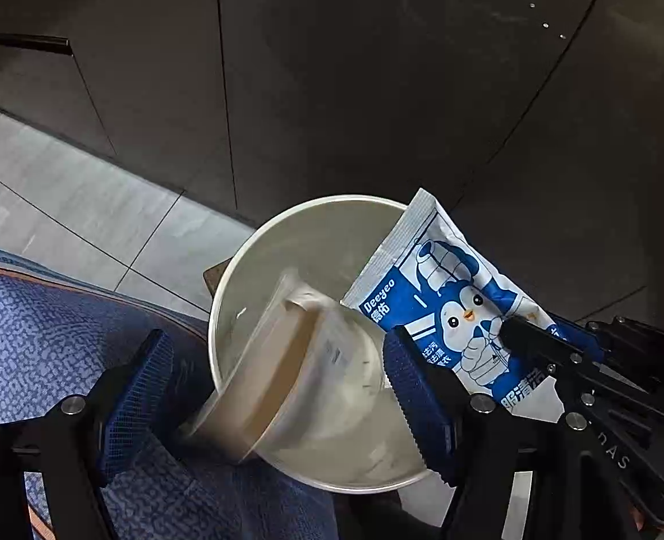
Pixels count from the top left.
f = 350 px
pixel (481, 218) camera range - 17.0 in
more distant of pixel (137, 131) / pixel (153, 460) - pixel (137, 131)
sensor-to-pixel (552, 347) distance - 5.7 in
pixel (33, 175) z-depth - 27.3 in
